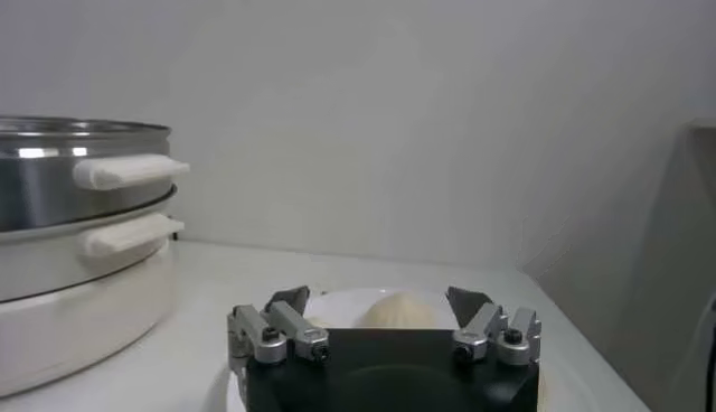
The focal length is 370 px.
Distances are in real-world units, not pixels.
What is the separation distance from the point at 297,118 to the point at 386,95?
155 millimetres

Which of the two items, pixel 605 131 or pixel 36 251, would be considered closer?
pixel 36 251

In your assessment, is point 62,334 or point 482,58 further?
point 482,58

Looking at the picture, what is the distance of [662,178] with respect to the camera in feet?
1.948

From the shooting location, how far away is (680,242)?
615mm

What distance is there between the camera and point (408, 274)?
61.9cm

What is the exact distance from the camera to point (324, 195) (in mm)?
648

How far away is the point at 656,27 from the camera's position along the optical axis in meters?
0.545

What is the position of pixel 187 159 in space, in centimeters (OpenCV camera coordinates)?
(-31.4, -8.6, 65.6)

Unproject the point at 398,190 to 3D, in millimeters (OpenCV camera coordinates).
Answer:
(63, -29, 636)

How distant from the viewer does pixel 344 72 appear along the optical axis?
0.598 metres

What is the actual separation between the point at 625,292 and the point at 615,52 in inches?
16.05

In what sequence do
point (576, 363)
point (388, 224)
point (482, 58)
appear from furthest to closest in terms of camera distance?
point (388, 224), point (482, 58), point (576, 363)

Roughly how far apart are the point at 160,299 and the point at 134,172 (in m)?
0.177

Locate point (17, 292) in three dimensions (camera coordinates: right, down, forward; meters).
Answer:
(-0.265, 0.065, 0.280)

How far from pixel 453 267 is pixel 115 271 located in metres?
0.514

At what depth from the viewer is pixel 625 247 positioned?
626 millimetres

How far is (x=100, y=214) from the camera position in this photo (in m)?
0.309

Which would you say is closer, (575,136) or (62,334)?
(62,334)

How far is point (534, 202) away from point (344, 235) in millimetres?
333

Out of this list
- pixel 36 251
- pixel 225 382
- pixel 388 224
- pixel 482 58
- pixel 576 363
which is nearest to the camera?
pixel 36 251

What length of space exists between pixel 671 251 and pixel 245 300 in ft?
2.297

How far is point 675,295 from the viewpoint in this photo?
63.8cm
